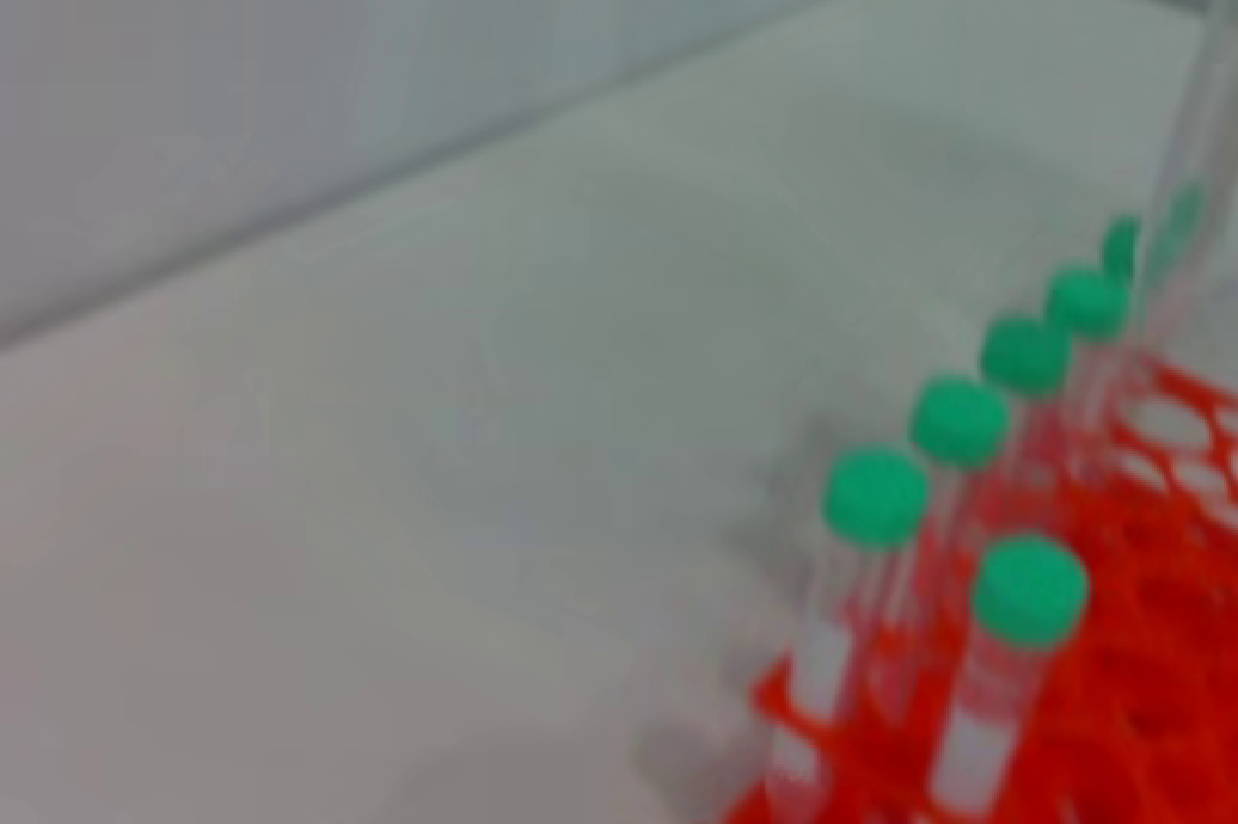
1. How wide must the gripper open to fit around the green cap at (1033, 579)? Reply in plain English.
About 0.020 meters across.
